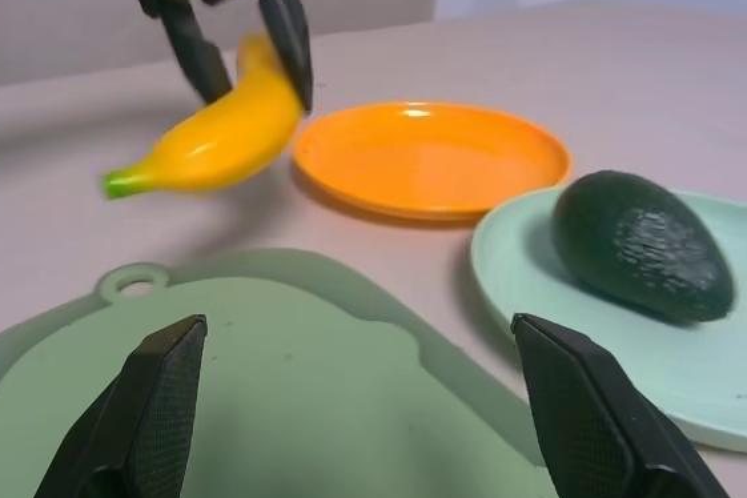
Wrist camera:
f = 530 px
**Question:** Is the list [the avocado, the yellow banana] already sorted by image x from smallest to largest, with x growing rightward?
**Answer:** no

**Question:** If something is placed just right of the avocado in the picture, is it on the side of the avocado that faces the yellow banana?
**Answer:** no

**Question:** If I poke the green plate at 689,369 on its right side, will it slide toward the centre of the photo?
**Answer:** yes

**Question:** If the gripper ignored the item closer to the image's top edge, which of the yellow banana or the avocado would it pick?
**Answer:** the avocado

